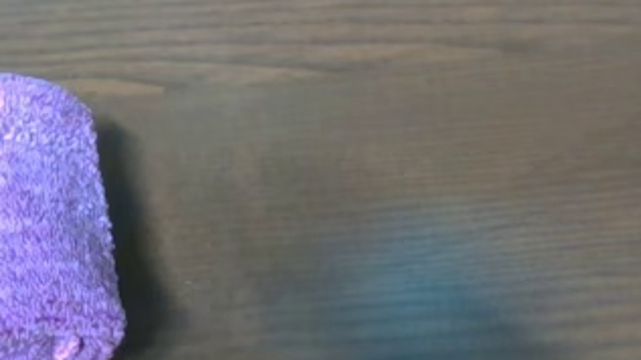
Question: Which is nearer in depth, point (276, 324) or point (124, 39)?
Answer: Point (276, 324) is in front.

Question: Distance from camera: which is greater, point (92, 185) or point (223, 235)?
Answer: I think point (223, 235).

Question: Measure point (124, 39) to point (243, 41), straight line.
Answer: roughly 6.0 cm

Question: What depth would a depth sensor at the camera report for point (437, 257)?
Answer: The camera is 24.1 cm from point (437, 257).

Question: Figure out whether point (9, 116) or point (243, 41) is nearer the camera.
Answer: It's point (9, 116).

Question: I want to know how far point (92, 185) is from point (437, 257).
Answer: It comes to 12.2 cm.

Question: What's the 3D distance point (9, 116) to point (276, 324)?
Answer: Around 11.2 cm, point to point.

